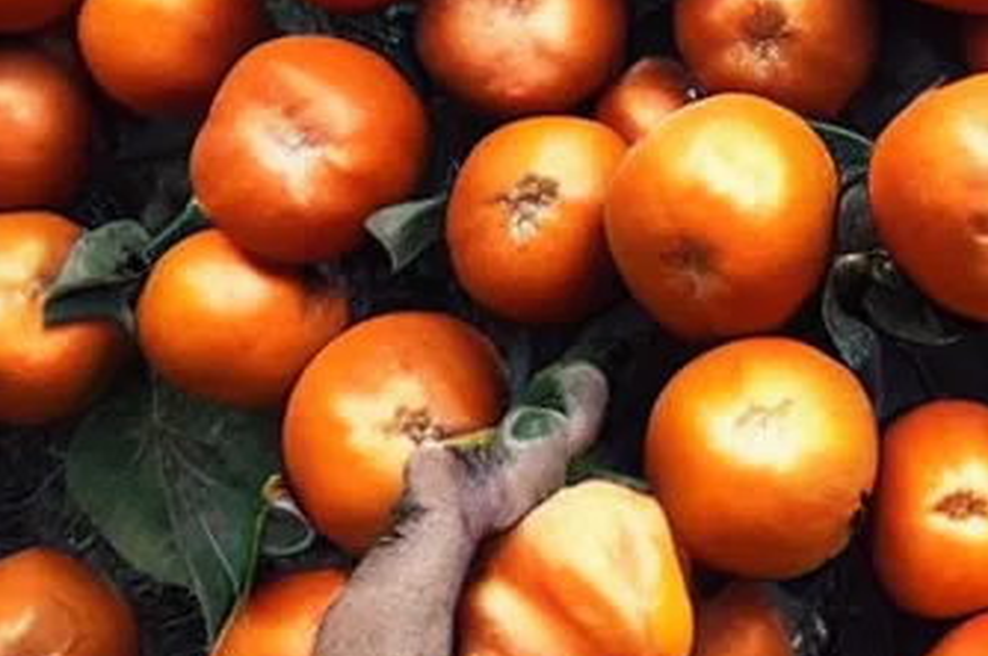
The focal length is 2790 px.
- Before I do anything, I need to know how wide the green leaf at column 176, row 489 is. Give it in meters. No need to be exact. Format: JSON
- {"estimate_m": 0.06}
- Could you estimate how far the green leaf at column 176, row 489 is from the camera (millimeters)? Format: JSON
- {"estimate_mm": 828}
